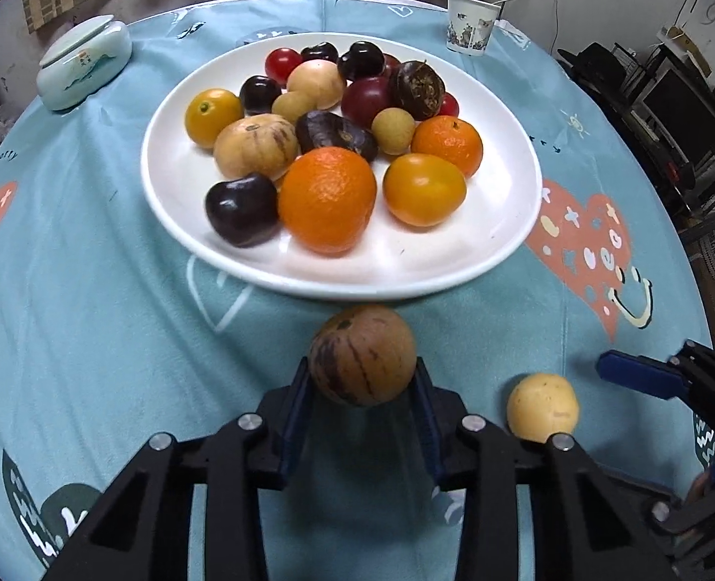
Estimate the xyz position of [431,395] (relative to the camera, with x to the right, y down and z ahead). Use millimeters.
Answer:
(24, 34, 94)

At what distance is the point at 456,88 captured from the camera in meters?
0.21

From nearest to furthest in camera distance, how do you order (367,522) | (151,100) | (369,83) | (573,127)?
(367,522)
(369,83)
(151,100)
(573,127)

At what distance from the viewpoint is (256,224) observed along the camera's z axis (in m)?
0.13

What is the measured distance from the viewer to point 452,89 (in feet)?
0.68

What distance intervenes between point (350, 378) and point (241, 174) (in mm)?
108

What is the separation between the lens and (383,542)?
4.13 inches

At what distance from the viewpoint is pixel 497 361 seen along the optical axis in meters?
0.14

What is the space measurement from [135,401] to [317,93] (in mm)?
210

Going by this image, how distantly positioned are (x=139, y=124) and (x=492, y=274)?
286mm

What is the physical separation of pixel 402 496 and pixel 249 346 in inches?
3.88

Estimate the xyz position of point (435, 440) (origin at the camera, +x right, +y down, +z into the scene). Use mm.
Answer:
(21, 41, 75)

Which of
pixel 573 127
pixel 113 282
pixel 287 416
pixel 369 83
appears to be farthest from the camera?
pixel 573 127

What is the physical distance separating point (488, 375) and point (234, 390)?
12.2 cm

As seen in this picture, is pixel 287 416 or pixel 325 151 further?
pixel 325 151

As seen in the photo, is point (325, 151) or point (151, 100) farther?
point (151, 100)

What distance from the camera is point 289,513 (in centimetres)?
10.6

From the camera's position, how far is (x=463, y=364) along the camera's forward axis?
14.2cm

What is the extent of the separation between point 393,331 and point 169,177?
140 mm

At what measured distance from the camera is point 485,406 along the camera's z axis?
0.446 ft

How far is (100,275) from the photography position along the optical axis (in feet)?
0.43

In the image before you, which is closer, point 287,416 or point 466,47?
point 287,416

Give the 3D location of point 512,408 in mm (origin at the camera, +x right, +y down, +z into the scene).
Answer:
(74, 57, 125)
